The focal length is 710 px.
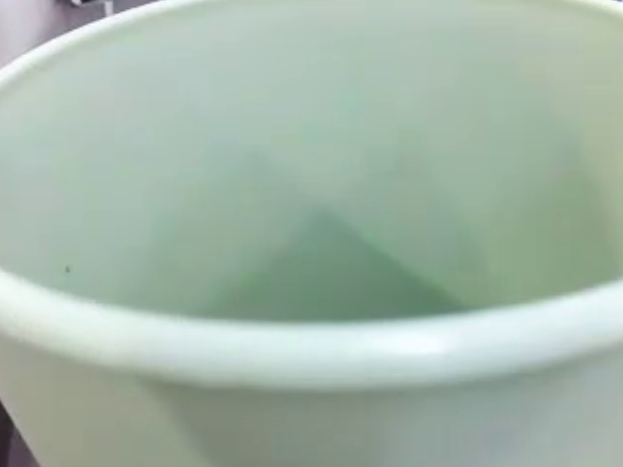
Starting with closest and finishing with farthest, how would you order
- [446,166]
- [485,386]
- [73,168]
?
[485,386] < [73,168] < [446,166]

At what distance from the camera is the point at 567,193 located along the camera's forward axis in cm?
10.2

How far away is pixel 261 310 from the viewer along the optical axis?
12.3 centimetres

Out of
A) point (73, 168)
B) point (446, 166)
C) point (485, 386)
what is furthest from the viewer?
point (446, 166)

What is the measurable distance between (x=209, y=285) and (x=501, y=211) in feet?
0.161

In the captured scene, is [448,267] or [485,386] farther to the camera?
[448,267]

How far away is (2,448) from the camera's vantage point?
0.233m

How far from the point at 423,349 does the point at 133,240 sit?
2.65 inches

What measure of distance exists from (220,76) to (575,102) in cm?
5.3

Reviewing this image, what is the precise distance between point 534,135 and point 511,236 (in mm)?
17

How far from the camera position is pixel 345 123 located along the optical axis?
114 millimetres

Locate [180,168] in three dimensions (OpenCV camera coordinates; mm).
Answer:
(-20, -10, 108)

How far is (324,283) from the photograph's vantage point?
0.407ft

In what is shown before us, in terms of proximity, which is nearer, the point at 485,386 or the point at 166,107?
the point at 485,386

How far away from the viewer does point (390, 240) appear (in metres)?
0.121

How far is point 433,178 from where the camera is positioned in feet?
0.377

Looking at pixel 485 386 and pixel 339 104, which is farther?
pixel 339 104

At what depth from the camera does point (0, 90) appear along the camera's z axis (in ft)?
0.264

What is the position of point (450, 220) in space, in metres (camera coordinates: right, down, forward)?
(0.023, -0.002, 0.116)

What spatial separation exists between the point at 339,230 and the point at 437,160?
0.068 feet

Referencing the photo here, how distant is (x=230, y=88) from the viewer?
0.109m

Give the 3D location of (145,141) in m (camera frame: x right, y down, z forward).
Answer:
(-0.025, -0.014, 0.103)
